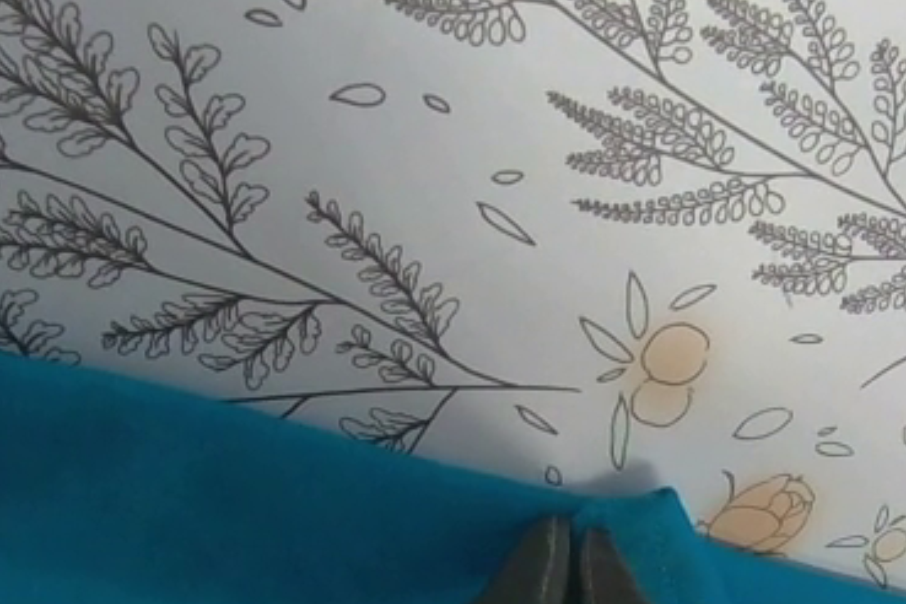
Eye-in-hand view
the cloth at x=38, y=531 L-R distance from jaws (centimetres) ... 6.9 to the left
